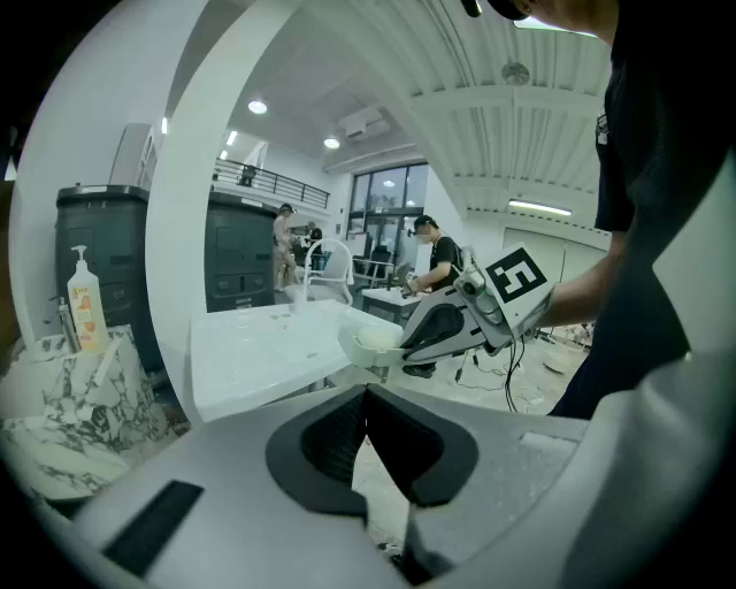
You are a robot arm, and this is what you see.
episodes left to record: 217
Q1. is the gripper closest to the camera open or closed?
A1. it's closed, with its finger tips touching.

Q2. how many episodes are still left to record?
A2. there are 217 episodes left to record.

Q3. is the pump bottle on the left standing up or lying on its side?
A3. the pump bottle is standing upright.

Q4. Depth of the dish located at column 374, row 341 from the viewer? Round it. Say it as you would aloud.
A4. Twenty-two centimetres.

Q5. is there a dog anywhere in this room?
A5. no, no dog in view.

